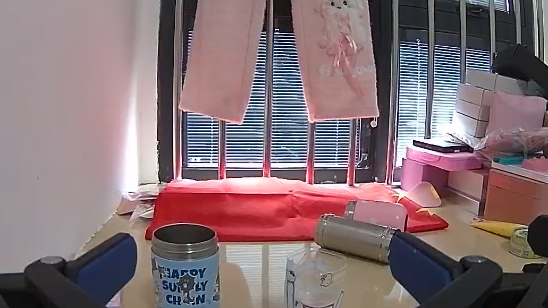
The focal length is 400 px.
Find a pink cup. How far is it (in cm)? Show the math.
Location: (375, 212)
Edge pixels: (346, 206), (406, 218)
Span in the image = √((406 − 346)² + (218 − 206)²) = 61 px
Actual span ≈ 11.7 cm
Distance from the camera = focal length × actual span ÷ span in the image = 400 × 11.7 ÷ 61 = 76.7 cm
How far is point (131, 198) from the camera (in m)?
0.959
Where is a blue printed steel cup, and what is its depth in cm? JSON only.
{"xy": [185, 283], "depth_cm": 42.1}
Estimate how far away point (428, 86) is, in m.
1.192
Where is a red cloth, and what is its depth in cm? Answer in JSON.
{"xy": [282, 209], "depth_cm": 89.3}
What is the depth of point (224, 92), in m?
1.035
